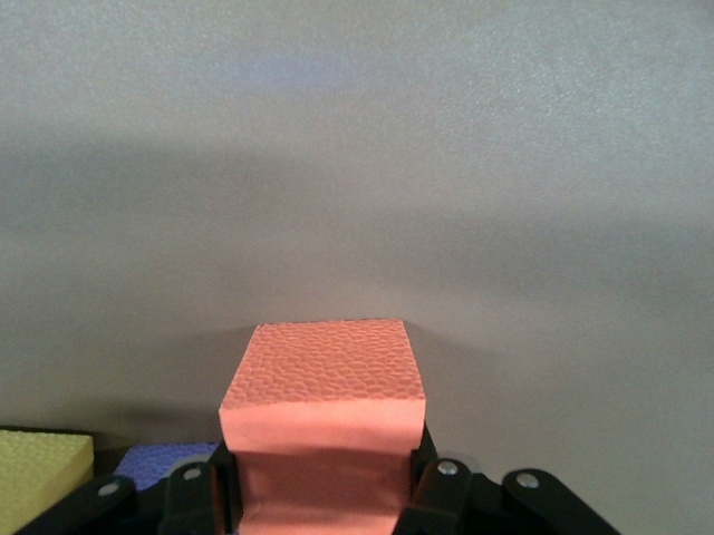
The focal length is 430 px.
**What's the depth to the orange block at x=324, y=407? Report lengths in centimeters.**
12.2 cm

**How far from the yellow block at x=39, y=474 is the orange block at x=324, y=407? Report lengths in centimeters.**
13.2 cm

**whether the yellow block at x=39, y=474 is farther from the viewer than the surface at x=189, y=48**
Yes

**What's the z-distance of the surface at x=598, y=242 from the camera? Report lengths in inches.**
6.7 in

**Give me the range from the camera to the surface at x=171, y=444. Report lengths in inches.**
7.6 in

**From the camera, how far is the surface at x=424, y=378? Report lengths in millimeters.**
186 mm

